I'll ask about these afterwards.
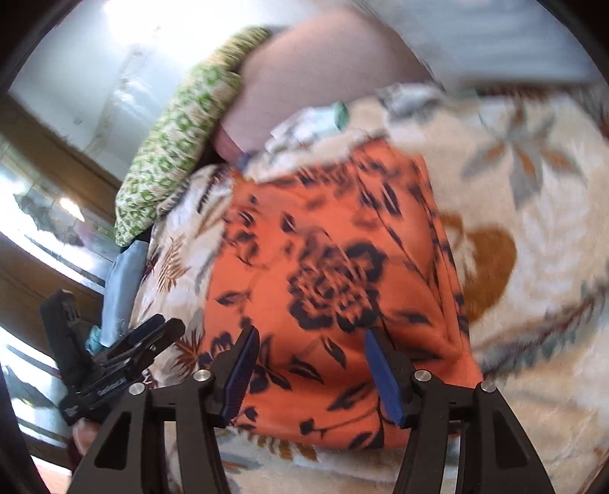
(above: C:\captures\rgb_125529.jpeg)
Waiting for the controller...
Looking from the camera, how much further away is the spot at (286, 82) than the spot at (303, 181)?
Approximately 14.1 centimetres.
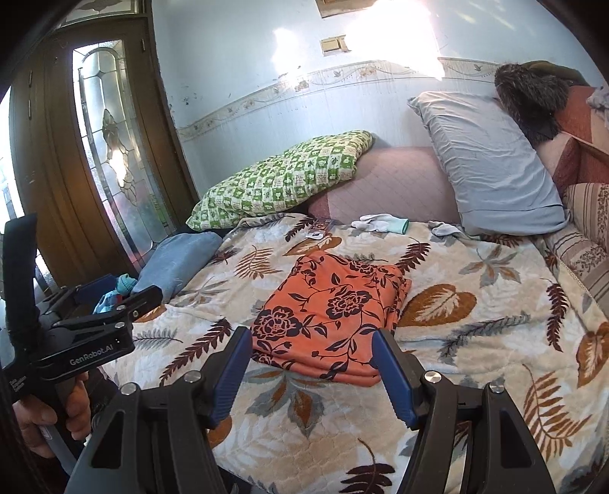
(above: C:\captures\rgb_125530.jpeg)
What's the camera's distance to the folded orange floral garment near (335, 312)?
It's about 36.1 centimetres away.
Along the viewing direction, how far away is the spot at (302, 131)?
It's about 100.1 centimetres away.
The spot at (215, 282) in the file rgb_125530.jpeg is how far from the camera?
That's 61.7 centimetres.
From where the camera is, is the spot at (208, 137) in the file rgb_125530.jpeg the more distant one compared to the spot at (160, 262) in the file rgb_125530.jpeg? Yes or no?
yes
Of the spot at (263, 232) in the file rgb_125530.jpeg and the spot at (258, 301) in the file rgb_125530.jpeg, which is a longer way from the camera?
I'd go with the spot at (263, 232) in the file rgb_125530.jpeg.
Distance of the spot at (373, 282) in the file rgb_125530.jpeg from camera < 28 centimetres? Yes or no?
no
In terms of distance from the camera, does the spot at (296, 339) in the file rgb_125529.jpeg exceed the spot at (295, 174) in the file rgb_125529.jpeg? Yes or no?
no
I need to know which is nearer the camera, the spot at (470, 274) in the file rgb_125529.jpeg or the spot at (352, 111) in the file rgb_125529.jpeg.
The closer one is the spot at (470, 274) in the file rgb_125529.jpeg.
